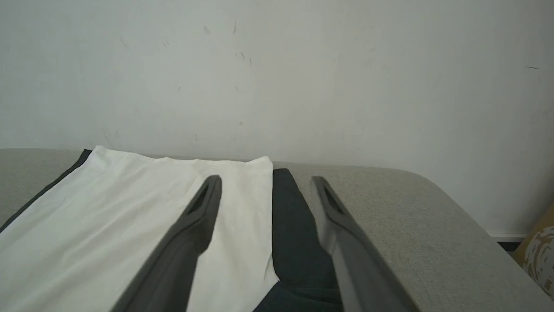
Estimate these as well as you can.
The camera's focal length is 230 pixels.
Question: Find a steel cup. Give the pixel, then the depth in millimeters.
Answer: I can't spot any steel cup.

Question: Is the spot at pixel (x=127, y=267) further away from the camera than the spot at pixel (x=393, y=11)? (yes/no)
Answer: no

Question: For the spot at pixel (x=447, y=201) and the spot at pixel (x=463, y=269), which is farther from the camera?
Answer: As for the spot at pixel (x=447, y=201) and the spot at pixel (x=463, y=269), the farther away is the spot at pixel (x=447, y=201).

Question: i need the depth for the black sleeve at (x=296, y=239)
Answer: The picture puts the black sleeve at (x=296, y=239) at a depth of 292 millimeters.

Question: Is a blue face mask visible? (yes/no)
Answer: no

